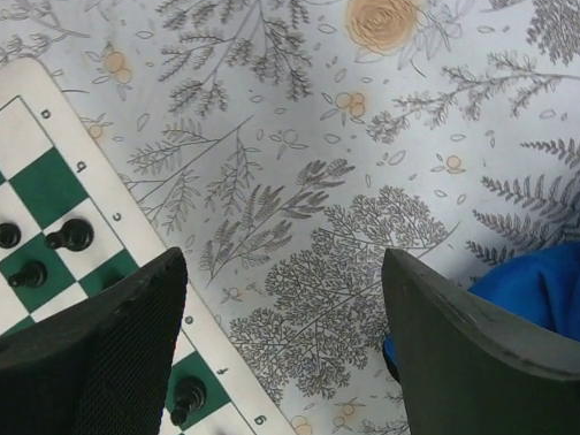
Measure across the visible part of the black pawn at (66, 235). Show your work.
Actual size: about 2.5 cm
Endpoints: (47, 235), (92, 235)
Size in the image = 92 - 47 = 45 px
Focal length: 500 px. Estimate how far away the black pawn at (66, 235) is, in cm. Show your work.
Depth = focal length * actual size / size in the image = 500 * 2.5 / 45 = 27.8 cm
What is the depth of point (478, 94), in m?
0.281
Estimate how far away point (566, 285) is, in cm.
24.7
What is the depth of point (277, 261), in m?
0.292
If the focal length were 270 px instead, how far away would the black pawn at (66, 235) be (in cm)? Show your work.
Depth = focal length * actual size / size in the image = 270 * 2.5 / 45 = 15.0 cm
